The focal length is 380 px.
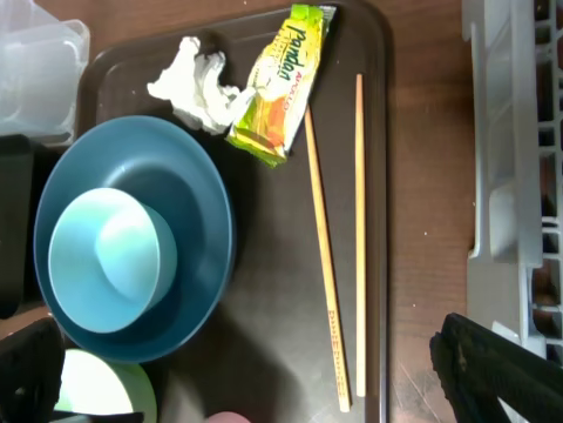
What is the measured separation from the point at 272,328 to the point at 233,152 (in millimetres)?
149

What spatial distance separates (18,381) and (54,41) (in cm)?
38.9

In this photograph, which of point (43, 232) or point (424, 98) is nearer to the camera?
point (424, 98)

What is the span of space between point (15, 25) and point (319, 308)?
35.2 centimetres

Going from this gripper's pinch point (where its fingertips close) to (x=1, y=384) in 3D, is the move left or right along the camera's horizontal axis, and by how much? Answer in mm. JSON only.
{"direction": "left", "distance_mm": 42}

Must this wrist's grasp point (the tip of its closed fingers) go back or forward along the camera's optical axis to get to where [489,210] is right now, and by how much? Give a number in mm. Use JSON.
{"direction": "forward", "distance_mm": 129}

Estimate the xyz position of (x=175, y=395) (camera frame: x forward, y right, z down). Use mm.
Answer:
(324, -93, 160)

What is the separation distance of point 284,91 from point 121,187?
0.18 metres

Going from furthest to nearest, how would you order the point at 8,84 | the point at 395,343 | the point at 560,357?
1. the point at 8,84
2. the point at 395,343
3. the point at 560,357

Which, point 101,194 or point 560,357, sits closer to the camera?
point 560,357

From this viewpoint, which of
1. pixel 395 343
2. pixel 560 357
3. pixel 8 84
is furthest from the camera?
pixel 8 84

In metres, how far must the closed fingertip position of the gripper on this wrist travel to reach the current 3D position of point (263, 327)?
0.22

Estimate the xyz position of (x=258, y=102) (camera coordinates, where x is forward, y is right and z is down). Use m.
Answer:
(0.309, -0.019, -0.088)

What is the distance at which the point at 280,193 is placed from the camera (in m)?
0.31

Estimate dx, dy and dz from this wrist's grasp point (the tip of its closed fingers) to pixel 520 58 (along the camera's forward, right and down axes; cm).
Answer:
(8.9, 11.8, -10.4)

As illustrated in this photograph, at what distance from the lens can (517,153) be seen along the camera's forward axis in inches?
7.22

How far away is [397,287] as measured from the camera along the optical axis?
0.924 feet

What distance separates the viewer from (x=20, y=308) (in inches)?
13.45

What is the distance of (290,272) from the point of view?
0.996 feet

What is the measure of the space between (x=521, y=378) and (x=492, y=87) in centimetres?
19.2

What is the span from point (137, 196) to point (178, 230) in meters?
0.06

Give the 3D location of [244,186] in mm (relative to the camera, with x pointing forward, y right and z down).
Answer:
(321, -32, -21)

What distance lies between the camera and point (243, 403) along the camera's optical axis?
0.31 meters

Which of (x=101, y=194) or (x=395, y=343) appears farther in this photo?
(x=101, y=194)

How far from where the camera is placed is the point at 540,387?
0.222 ft

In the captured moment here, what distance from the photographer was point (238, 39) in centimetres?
33.2

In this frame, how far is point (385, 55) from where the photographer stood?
296mm
